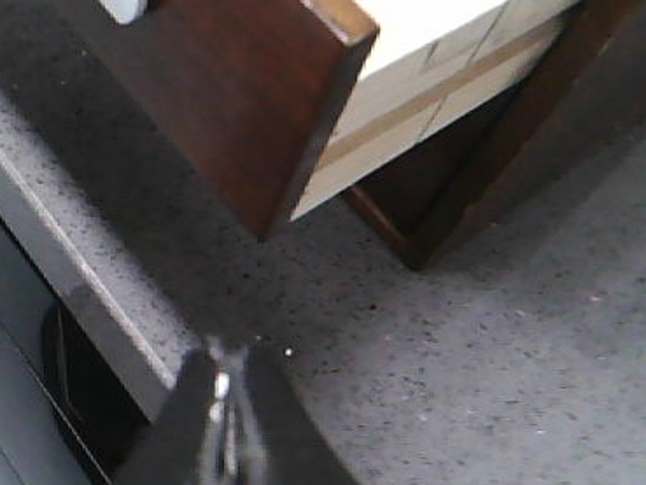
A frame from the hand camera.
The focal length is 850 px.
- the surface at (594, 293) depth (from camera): 40.3 centimetres.
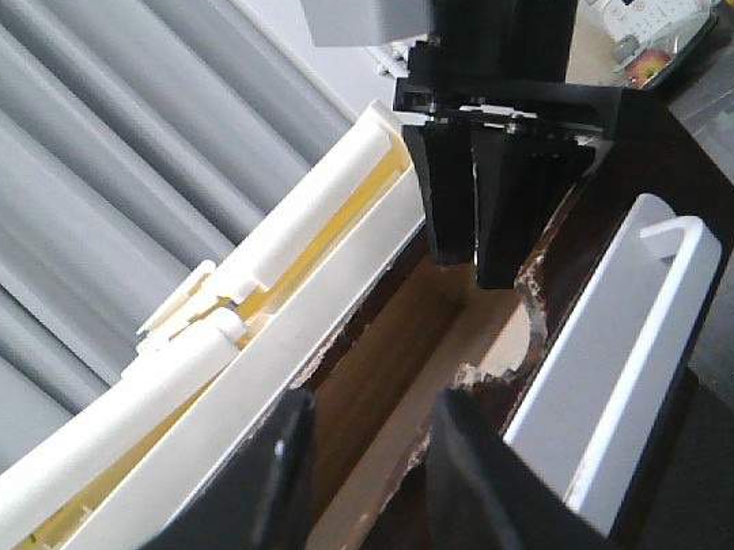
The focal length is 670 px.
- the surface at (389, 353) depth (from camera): 46.7 centimetres.
